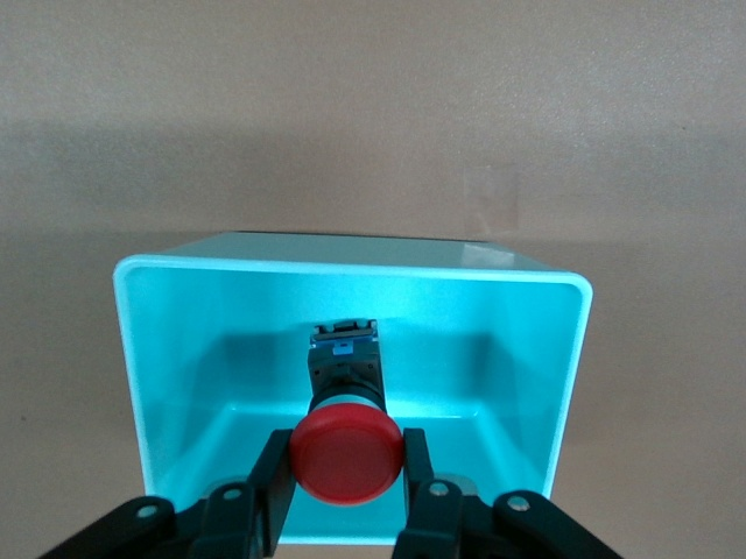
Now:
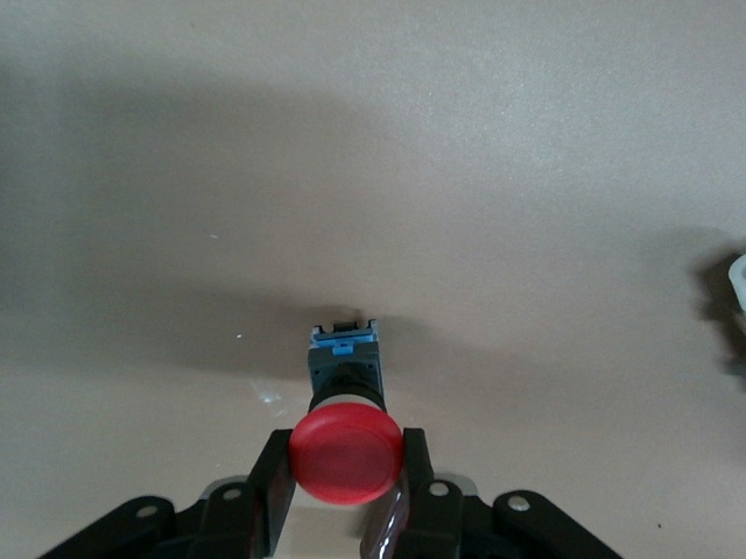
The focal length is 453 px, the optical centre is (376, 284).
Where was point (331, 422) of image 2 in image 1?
moved
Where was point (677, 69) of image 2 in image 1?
out of view
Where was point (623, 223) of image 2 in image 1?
out of view
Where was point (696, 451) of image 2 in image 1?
out of view
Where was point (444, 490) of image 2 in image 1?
on the gripper
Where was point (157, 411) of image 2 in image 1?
[704, 508]
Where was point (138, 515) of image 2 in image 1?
on the gripper
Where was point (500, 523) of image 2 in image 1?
on the gripper
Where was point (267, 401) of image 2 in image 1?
out of view
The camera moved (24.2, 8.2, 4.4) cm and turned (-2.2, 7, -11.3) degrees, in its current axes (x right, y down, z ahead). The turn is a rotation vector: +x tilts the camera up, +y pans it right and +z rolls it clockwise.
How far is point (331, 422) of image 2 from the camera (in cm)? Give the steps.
In image 1: it moved, so can't triangulate
Depth by eye ~ 14.1 cm
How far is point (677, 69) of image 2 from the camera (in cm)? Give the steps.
In image 1: out of view, so can't triangulate
Depth by eye ~ 19.2 cm
